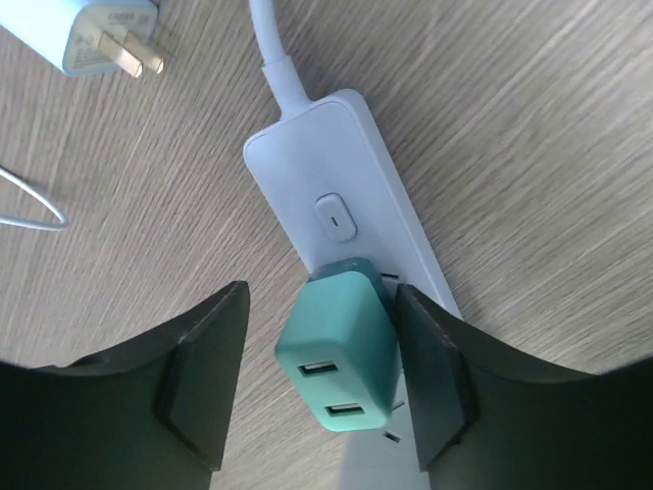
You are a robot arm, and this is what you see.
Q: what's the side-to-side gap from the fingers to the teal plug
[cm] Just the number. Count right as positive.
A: 0.6
